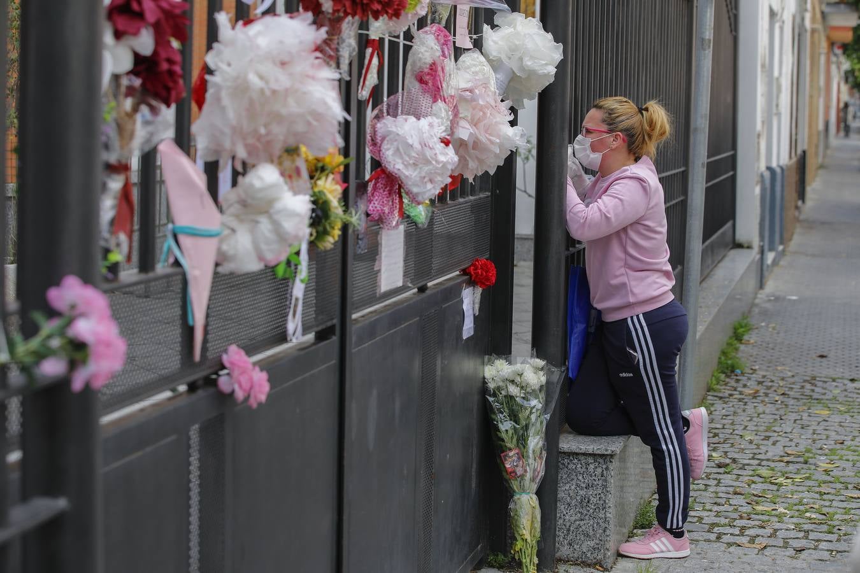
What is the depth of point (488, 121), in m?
6.68
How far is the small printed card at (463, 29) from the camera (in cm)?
725.0
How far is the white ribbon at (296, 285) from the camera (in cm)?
508.6
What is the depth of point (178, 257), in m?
4.07
